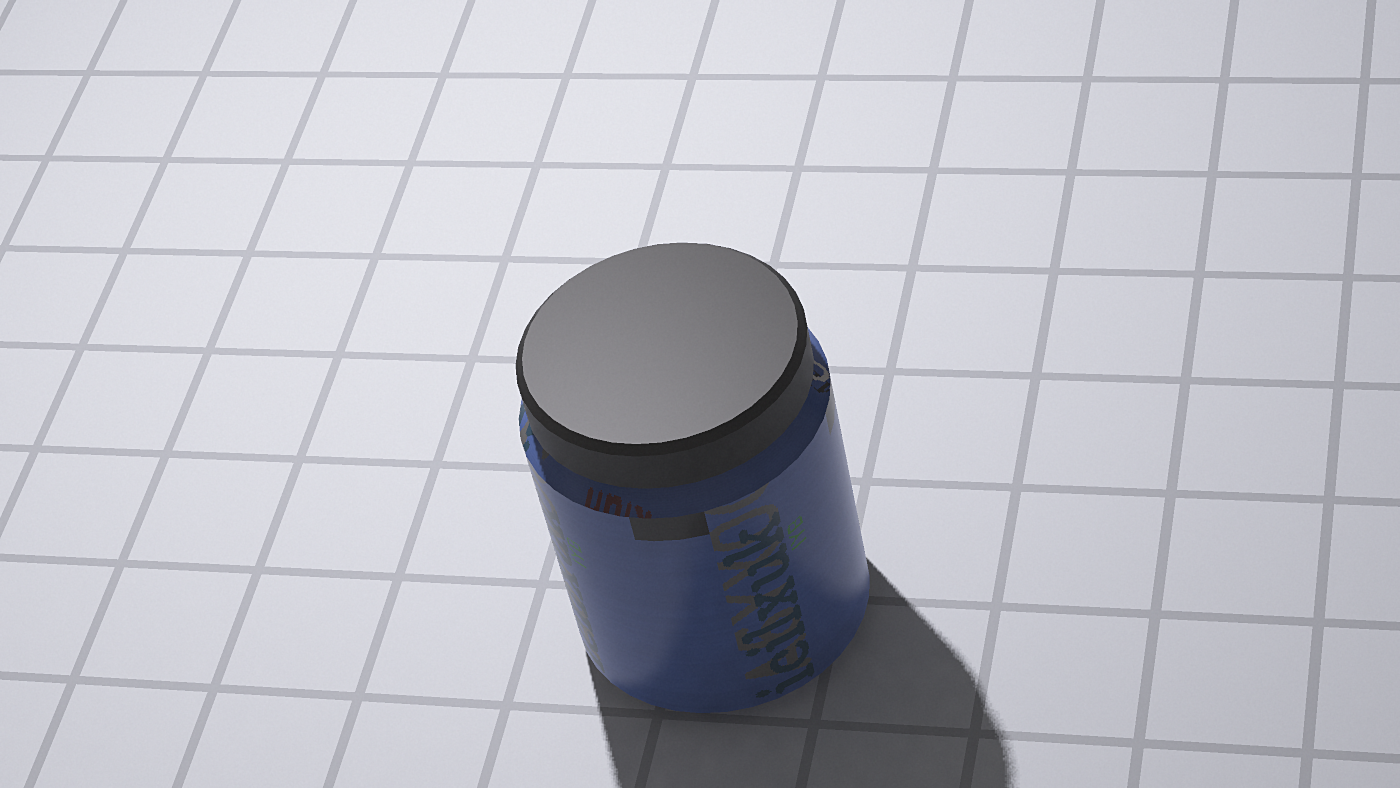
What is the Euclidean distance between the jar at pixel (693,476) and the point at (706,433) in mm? about 12 mm
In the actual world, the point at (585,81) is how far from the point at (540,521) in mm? about 177 mm
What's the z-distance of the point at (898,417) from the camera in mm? about 838 mm
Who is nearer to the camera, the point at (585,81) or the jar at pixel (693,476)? the jar at pixel (693,476)
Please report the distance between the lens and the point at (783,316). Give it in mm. about 730 mm
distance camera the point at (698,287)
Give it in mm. about 742 mm
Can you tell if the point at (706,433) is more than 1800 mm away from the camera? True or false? false
